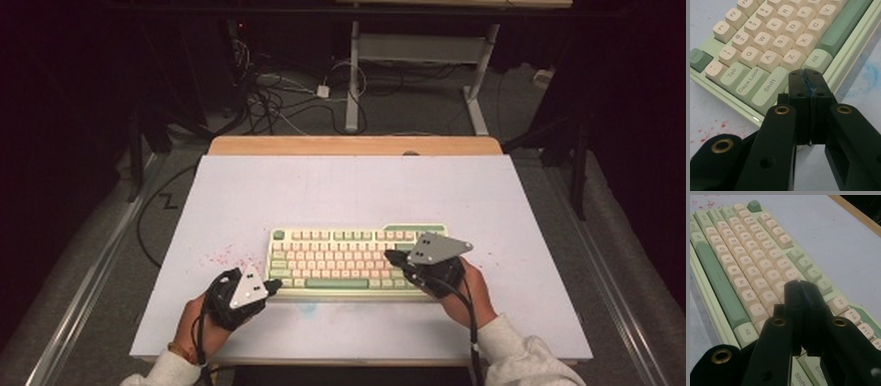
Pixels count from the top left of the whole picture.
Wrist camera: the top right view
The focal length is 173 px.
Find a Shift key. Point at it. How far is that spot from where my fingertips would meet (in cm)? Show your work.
Where the fingertips would meet: at (802, 88), depth: about 10.8 cm
Shift key: at (766, 87), depth: about 13.6 cm
Forward = object depth - fingertip depth = 13.6 - 10.8 = 2.8 cm
Right of the fingertips: about -2.7 cm
Down from the fingertips: about -0.1 cm
Distance = sqrt(forward^2 + right^2 + down^2) = sqrt(2.8^2 + (-2.7)^2 + (-0.1)^2) = 3.9 cm
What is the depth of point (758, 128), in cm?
15.6
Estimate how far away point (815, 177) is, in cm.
12.7
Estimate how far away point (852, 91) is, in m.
0.148
